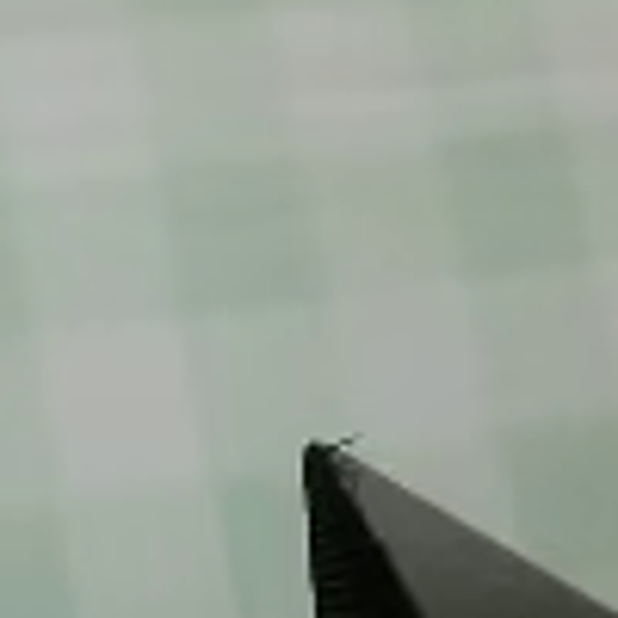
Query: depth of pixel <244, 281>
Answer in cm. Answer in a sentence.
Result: Along the camera's viewing axis, pixel <244, 281> is 38.2 cm out.
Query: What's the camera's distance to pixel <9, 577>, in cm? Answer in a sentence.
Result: Looking through the camera, pixel <9, 577> is about 35.0 cm away.
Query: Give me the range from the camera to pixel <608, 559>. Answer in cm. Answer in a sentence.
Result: The distance between the lens and pixel <608, 559> is 40.0 cm.
